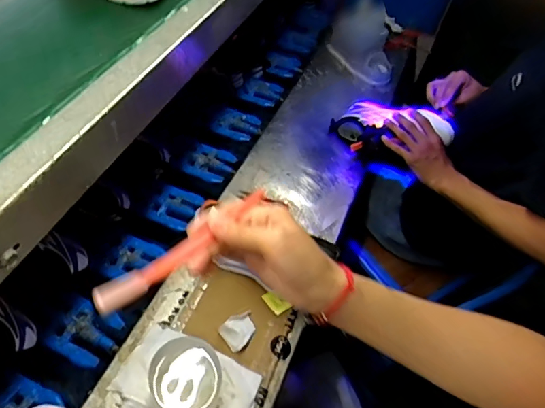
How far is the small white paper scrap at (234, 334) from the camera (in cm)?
67.7
